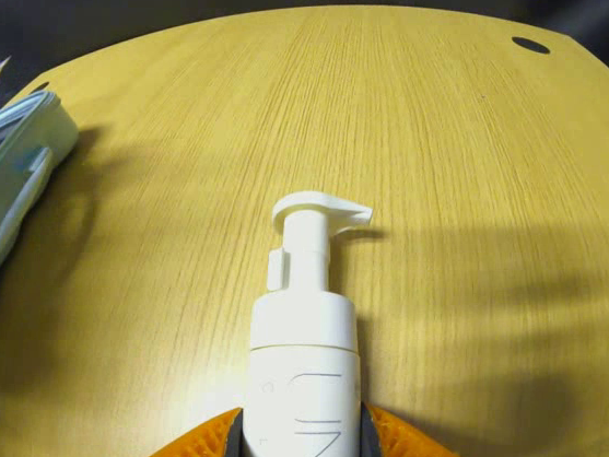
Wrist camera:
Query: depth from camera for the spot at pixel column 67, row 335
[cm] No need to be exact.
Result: roughly 17 centimetres
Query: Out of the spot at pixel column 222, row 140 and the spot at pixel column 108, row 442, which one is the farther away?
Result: the spot at pixel column 222, row 140
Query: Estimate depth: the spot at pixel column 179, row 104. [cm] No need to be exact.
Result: roughly 30 centimetres
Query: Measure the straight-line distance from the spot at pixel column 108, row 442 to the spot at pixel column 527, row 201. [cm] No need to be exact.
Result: roughly 30 centimetres
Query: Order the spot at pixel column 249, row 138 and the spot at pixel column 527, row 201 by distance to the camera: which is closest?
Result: the spot at pixel column 527, row 201
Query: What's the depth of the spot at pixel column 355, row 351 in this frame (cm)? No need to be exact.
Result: roughly 13 centimetres
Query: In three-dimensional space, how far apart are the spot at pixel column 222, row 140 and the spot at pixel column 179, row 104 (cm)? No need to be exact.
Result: roughly 10 centimetres
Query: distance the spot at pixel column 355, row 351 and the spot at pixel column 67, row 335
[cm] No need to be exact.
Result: roughly 17 centimetres
